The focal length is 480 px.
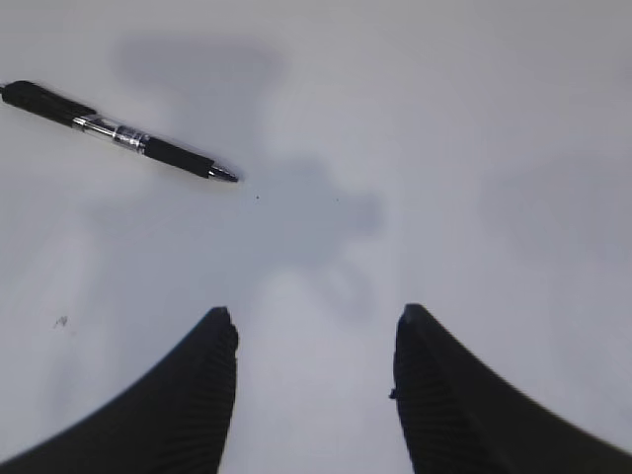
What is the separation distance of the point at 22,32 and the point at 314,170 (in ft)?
0.62

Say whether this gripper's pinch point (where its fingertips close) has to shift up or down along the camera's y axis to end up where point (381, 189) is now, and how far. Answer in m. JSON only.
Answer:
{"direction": "up", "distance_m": 0.044}

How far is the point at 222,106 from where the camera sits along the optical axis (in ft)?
0.95

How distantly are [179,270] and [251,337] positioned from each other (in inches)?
2.23

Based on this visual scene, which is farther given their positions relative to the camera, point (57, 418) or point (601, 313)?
point (601, 313)

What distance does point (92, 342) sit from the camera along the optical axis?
10.76 inches

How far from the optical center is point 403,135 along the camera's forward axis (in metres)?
0.30

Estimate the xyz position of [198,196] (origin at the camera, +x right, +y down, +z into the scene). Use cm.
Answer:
(-6.9, -1.4, 28.4)

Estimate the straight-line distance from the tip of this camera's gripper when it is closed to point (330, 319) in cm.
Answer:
16.6

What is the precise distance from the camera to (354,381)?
281mm

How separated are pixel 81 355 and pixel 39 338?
25 mm

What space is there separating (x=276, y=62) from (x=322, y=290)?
0.14 meters

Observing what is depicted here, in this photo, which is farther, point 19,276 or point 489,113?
point 489,113

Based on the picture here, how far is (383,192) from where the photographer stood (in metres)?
0.29

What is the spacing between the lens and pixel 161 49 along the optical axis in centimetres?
29.1

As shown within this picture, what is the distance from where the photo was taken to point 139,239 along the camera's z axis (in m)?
0.28

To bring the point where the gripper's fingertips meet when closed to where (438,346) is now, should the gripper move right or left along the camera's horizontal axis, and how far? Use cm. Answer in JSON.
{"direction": "right", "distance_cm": 2.5}

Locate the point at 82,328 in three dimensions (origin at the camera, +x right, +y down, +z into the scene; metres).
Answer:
(-0.132, 0.061, 0.274)

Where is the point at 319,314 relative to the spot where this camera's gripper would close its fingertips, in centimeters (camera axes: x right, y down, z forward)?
(0.2, 3.0, 16.2)

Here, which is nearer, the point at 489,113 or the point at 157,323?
the point at 157,323

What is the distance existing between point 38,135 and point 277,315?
17.3 cm

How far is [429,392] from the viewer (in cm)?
9.2

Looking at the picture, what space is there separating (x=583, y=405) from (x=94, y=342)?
0.937 feet

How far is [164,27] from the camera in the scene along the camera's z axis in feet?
0.96

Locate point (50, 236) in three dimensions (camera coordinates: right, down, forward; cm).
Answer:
(-15.1, 1.0, 27.7)
